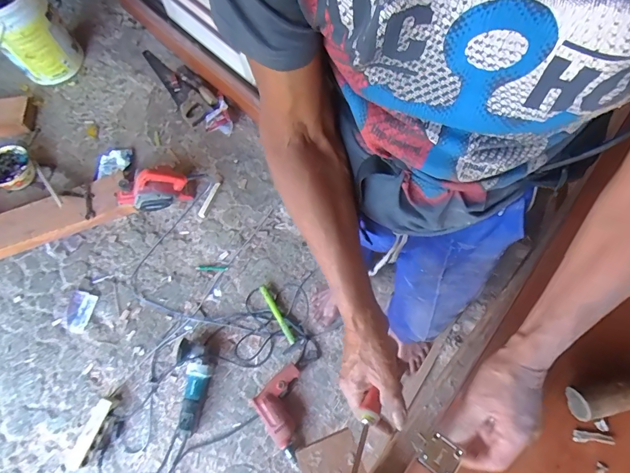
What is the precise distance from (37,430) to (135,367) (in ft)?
1.083

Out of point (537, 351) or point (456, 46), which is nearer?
point (456, 46)

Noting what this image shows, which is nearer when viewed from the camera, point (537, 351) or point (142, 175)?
point (537, 351)

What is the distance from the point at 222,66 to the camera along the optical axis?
1606 millimetres

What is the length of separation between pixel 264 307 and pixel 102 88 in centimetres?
129.6

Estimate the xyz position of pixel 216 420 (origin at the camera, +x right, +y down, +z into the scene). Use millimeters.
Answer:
(-302, 563, 1172)

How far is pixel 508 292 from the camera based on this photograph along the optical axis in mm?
589

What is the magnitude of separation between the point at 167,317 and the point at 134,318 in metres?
0.113

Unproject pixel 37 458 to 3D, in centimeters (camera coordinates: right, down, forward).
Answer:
(-83.5, 66.9, 114.9)

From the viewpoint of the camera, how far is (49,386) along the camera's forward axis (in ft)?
3.982

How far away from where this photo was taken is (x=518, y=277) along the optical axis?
59.2cm

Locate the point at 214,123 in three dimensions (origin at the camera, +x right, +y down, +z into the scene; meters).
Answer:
(-0.403, -0.448, 1.533)

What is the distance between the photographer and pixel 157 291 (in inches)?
52.36

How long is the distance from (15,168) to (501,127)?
5.707 ft

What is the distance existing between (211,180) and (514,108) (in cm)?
131.1

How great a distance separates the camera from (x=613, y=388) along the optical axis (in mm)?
447

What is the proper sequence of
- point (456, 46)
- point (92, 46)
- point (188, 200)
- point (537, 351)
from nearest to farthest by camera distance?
point (456, 46) < point (537, 351) < point (188, 200) < point (92, 46)

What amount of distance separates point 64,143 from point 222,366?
1135 millimetres

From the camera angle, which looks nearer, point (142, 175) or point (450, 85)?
point (450, 85)

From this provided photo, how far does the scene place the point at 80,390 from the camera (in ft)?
3.976

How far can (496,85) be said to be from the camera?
257 millimetres

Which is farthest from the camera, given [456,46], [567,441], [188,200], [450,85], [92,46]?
[92,46]

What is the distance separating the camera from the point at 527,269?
0.586 m
